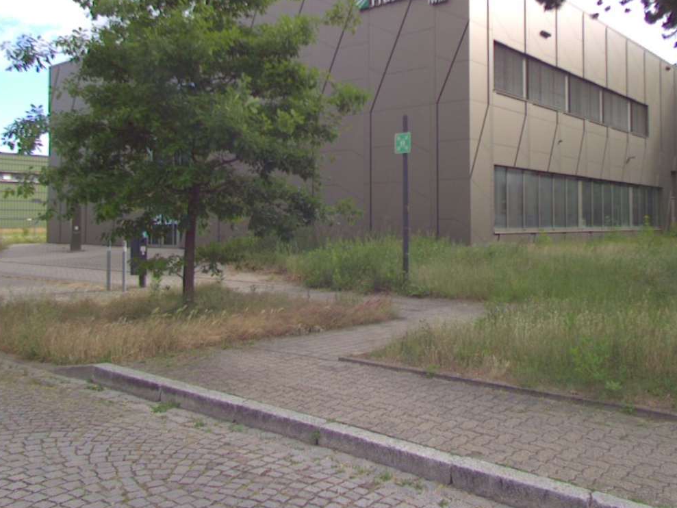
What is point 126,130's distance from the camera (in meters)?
9.79

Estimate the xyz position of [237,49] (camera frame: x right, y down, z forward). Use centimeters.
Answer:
(-146, -290, 976)

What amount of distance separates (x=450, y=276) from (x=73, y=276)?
1132cm

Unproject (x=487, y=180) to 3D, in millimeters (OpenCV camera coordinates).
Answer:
(4766, -2285, 21668)

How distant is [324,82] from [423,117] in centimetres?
1237

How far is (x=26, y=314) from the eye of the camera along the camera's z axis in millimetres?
9241

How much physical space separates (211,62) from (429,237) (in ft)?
36.1

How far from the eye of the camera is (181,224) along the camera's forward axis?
990 cm

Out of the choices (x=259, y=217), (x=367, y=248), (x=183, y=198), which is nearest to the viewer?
(x=259, y=217)

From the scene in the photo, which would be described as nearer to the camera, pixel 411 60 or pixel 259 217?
pixel 259 217

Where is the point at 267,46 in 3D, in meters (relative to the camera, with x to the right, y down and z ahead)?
(-0.98, -2.77, 9.22)

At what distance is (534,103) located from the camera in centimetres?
2432

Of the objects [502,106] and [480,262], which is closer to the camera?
[480,262]

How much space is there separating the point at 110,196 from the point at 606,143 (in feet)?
84.4

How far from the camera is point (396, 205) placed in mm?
22847

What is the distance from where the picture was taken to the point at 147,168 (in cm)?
902

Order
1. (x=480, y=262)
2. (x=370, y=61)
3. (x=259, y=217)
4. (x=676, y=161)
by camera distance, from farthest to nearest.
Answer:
1. (x=676, y=161)
2. (x=370, y=61)
3. (x=480, y=262)
4. (x=259, y=217)

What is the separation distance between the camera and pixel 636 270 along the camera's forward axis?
15.5 m

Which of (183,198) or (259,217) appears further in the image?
(183,198)

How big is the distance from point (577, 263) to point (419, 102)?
7592mm

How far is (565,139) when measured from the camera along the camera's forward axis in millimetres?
26413

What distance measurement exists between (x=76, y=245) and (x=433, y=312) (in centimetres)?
2335

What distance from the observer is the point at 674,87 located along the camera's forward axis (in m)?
38.1
